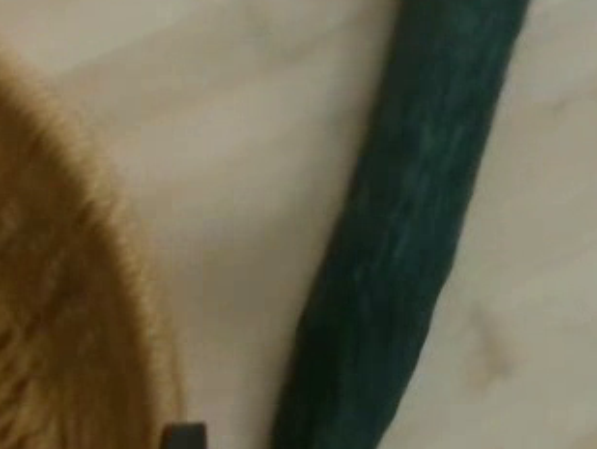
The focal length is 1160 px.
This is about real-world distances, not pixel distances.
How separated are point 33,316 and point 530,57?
0.554 feet

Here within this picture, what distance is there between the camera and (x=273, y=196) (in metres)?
0.355

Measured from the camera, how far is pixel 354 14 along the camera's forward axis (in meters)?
0.366

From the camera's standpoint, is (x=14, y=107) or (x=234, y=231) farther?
(x=234, y=231)

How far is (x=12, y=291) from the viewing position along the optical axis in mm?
337

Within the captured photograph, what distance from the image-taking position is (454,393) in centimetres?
34.1

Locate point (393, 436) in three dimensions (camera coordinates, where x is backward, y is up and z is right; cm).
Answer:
(-33.9, -6.2, 2.7)

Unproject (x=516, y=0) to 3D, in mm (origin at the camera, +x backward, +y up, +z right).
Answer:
(-346, 65, 64)

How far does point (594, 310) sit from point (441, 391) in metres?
0.051

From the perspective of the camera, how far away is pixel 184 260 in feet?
1.154

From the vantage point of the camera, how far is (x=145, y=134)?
36.0 cm

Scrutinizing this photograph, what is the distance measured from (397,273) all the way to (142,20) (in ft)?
0.386

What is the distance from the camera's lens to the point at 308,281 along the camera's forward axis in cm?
34.8

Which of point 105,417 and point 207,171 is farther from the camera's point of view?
point 207,171

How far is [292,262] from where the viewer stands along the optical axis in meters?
0.350

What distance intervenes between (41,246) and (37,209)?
0.041 feet

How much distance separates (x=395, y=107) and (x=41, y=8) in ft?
0.391

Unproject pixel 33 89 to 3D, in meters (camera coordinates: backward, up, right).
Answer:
(-0.287, 0.033, -0.065)

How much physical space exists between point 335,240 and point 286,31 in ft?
0.236

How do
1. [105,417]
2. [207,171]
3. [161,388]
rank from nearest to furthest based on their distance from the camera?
[161,388], [105,417], [207,171]

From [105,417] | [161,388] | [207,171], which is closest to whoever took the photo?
[161,388]

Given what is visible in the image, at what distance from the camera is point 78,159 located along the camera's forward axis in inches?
11.25
